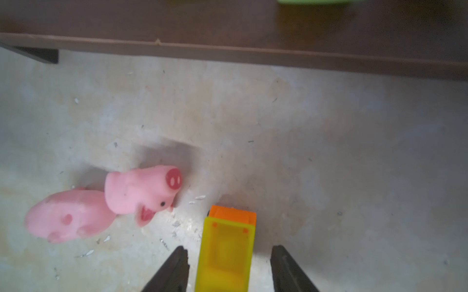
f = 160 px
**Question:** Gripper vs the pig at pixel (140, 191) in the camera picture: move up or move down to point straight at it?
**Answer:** Up

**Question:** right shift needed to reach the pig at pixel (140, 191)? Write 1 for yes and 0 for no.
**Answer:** 0

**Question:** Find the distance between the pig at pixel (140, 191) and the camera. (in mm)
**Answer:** ~89 mm

